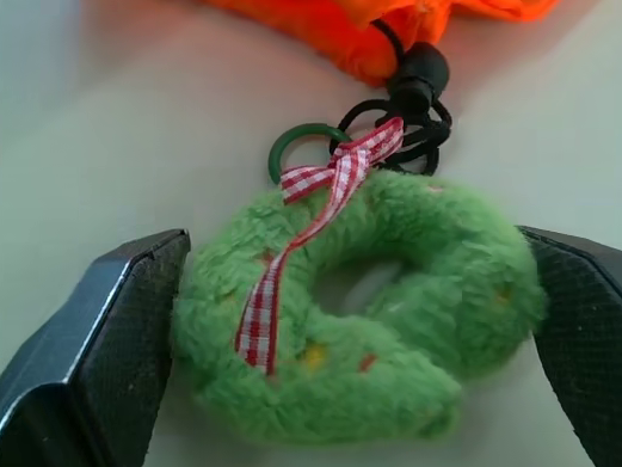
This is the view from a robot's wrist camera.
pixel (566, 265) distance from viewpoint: 7.9 cm
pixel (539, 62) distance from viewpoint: 13.5 cm
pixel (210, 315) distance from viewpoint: 7.9 cm
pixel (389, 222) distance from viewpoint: 9.6 cm
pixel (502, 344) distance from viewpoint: 8.2 cm
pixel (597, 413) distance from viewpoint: 7.2 cm
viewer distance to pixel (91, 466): 6.3 cm
